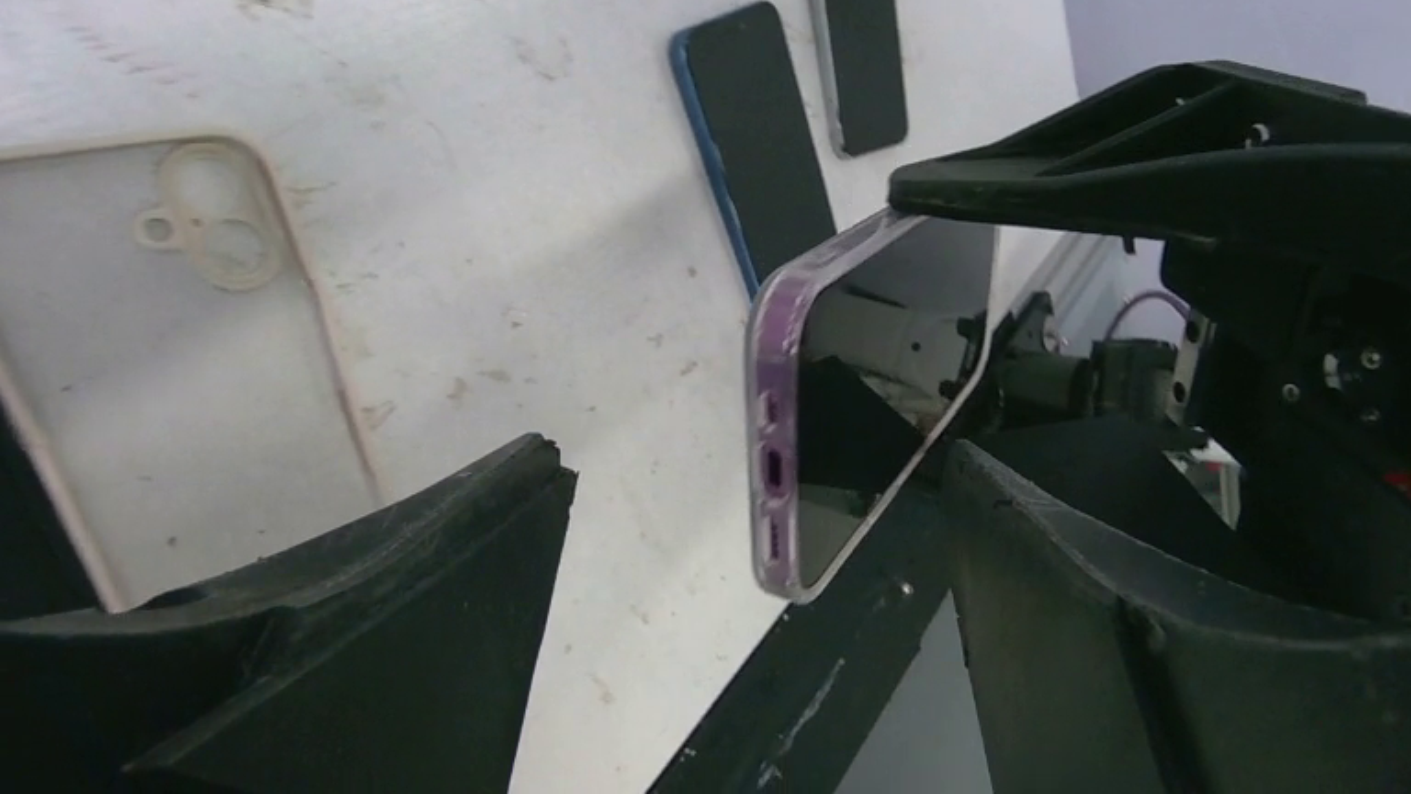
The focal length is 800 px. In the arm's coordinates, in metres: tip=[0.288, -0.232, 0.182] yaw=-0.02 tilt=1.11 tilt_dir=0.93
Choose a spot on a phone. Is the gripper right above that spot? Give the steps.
Phone: pixel (732, 67)
Going straight down, the gripper lands at: (362, 387)
Offset right in the picture ≈ 0.161 m
Offset up in the picture ≈ 0.137 m
Picture right, in the arm's axes = (cos(yaw), sin(yaw)) = (cos(-0.02), sin(-0.02)) = (1.000, -0.020)
Picture up, in the arm's axes = (-sin(yaw), cos(yaw)) = (0.020, 1.000)
Move = offset right · picture right + offset up · picture up = 0.161 · (1.000, -0.020) + 0.137 · (0.020, 1.000) = (0.164, 0.134) m
New position = tip + move = (0.288, -0.232) + (0.164, 0.134) = (0.452, -0.098) m
Distance to move = √(0.164² + 0.134²) = 0.212 m
Lined up (within 0.02 m)? 0.212 ≥ 0.02, so no
